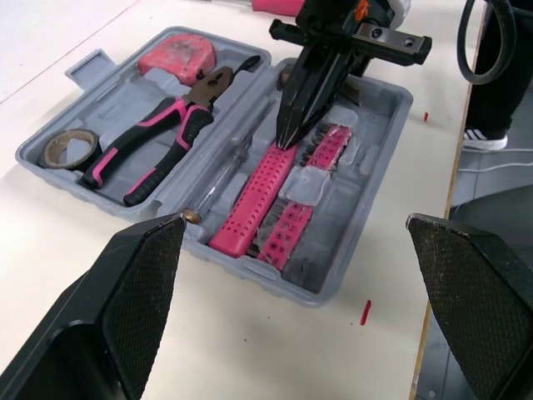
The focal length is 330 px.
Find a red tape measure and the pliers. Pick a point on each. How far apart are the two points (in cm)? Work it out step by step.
Red tape measure: at (177, 57), depth ≈ 30.0 cm
Pliers: at (193, 123), depth ≈ 25.5 cm
Offset in the image plane ≈ 7.6 cm
Depth offset = 30.0 - 25.5 = 4.5 cm
Total distance = √(offset in the image plane² + depth offset²) = √(7.6² + 4.5²) = 8.8 cm
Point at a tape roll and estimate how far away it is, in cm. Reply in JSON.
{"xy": [67, 148], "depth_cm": 25.2}
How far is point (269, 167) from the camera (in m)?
0.228
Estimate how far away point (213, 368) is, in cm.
17.5
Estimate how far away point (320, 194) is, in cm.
21.5
